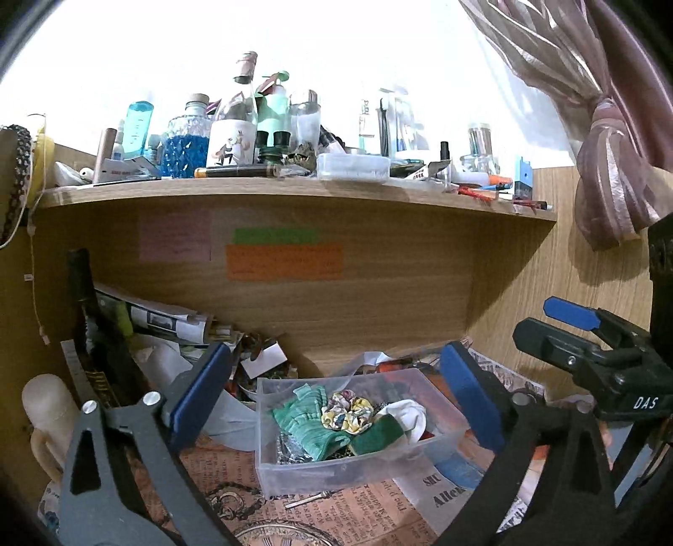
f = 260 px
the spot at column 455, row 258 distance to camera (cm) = 52.6
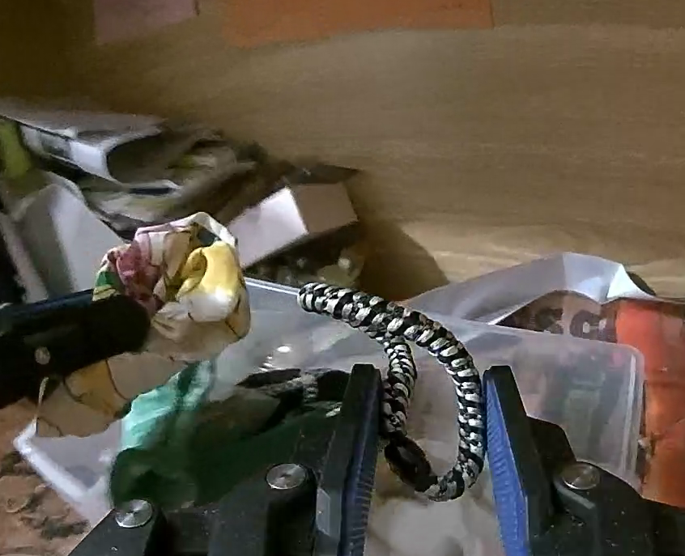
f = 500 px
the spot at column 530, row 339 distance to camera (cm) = 21.4
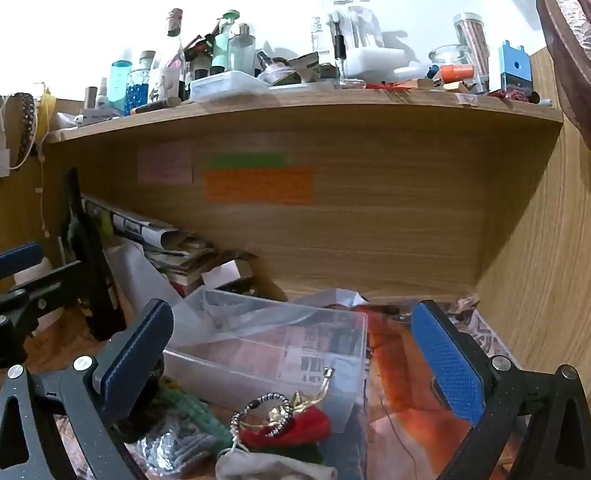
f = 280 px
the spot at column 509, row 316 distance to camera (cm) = 31.1
